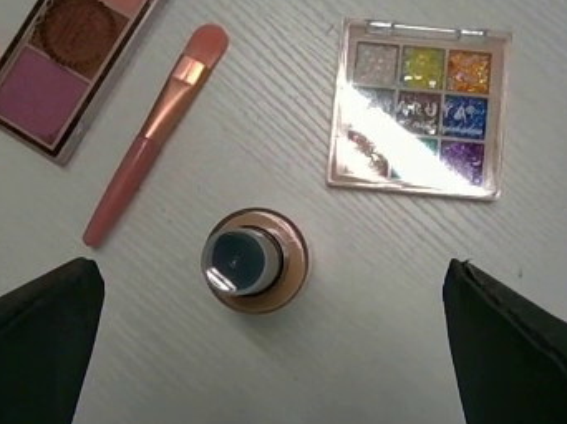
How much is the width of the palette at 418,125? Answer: 7.1 centimetres
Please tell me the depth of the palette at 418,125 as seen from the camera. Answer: 27.3 centimetres
